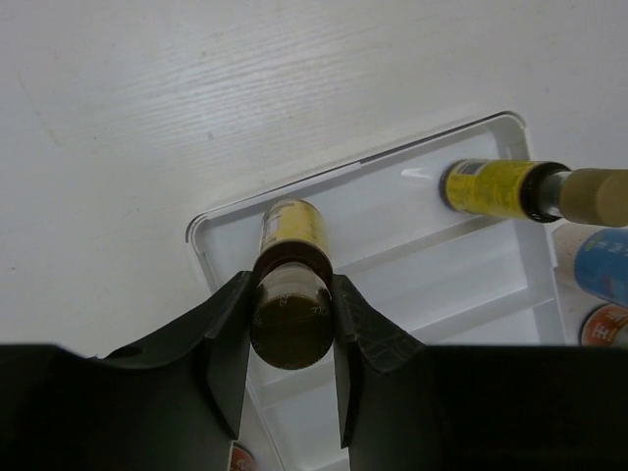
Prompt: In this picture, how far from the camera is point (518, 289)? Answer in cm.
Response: approximately 35 cm

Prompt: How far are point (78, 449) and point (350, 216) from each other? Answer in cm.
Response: approximately 29 cm

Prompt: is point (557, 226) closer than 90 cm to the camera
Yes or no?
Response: yes

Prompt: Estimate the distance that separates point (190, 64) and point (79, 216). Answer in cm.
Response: approximately 15 cm

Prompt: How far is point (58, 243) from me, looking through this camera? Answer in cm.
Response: approximately 31 cm

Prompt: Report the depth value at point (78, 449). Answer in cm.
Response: approximately 4 cm

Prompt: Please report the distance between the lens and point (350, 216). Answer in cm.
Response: approximately 32 cm

